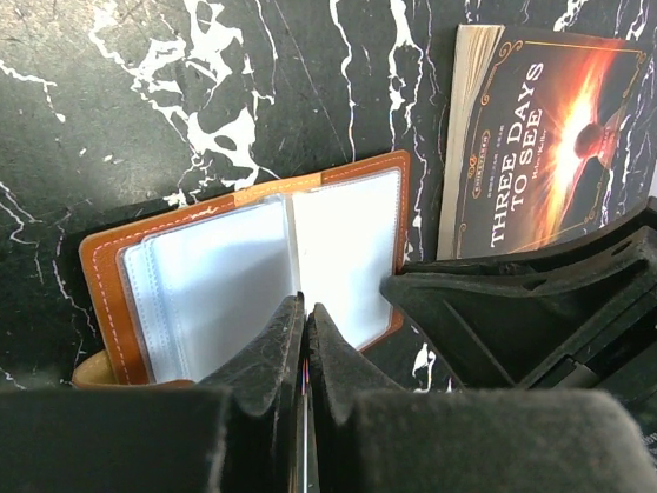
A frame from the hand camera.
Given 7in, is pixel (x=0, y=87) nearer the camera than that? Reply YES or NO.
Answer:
YES
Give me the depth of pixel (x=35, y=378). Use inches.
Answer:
6in
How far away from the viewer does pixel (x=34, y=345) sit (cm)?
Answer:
15cm
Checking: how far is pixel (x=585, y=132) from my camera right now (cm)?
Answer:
34cm
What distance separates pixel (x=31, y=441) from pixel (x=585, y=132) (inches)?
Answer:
15in
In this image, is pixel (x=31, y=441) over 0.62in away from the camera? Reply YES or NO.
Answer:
YES
